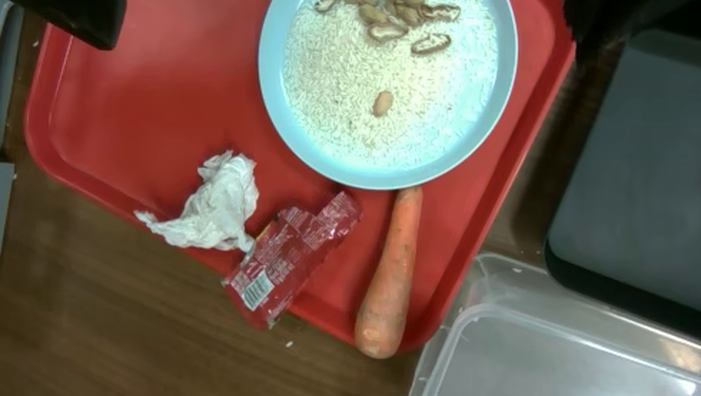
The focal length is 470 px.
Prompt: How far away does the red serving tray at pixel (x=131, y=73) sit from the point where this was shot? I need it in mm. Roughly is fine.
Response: 399 millimetres

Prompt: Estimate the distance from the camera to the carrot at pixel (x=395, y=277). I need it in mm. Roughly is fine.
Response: 336 millimetres

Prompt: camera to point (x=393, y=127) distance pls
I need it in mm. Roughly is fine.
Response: 342 millimetres

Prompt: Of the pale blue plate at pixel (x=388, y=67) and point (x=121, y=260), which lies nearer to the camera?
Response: the pale blue plate at pixel (x=388, y=67)

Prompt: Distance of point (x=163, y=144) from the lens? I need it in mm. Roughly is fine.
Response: 400 millimetres

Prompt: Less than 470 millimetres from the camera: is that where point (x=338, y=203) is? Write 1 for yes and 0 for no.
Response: 1

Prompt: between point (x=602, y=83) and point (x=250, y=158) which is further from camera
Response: point (x=250, y=158)

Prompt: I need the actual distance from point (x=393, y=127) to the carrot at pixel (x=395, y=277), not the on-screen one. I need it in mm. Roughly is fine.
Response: 109 millimetres

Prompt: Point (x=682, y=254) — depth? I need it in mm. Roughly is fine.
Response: 312 millimetres

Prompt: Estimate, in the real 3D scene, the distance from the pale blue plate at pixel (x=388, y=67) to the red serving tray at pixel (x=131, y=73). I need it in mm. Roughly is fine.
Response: 229 millimetres

